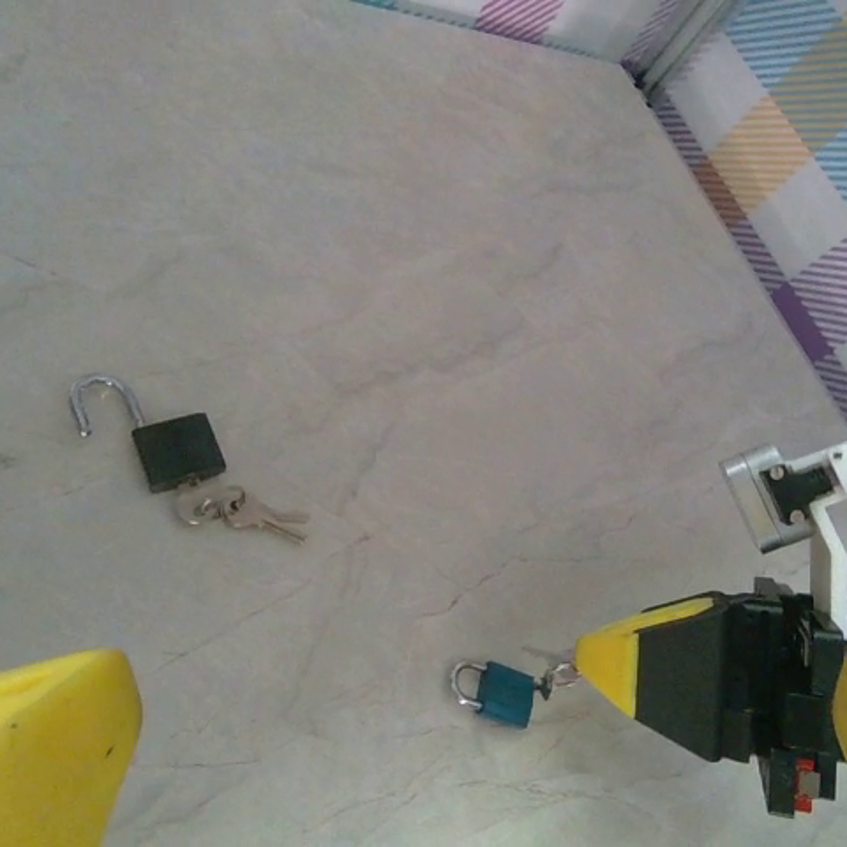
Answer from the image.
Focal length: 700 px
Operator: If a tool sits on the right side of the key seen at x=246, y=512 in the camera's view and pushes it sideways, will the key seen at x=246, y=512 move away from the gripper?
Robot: yes
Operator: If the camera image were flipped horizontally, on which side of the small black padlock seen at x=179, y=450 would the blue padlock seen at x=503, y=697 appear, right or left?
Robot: left
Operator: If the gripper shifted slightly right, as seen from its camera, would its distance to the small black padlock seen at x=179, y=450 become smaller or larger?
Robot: larger
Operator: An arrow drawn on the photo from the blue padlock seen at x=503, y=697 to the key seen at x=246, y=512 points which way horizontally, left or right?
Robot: left
